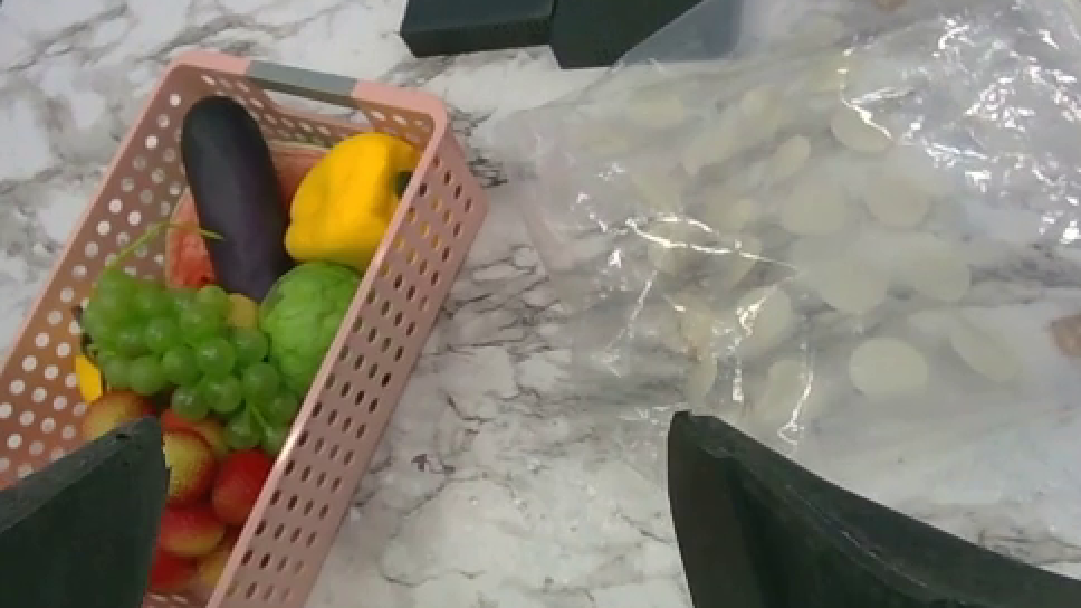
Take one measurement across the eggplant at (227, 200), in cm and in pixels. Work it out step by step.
Real size ≈ 4.6 cm
Endpoints: (197, 209), (277, 186)
Size in the image = √((277 − 197)² + (209 − 186)²) = 83 px
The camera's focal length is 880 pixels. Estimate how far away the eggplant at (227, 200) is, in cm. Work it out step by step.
Depth = focal length × real size / size in the image = 880 × 4.6 / 83 = 48.8 cm
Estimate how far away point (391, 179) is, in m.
0.447
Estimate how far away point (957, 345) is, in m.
0.378
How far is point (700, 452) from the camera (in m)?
0.134
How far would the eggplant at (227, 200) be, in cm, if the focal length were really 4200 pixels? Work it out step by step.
Depth = focal length × real size / size in the image = 4200 × 4.6 / 83 = 232.8 cm
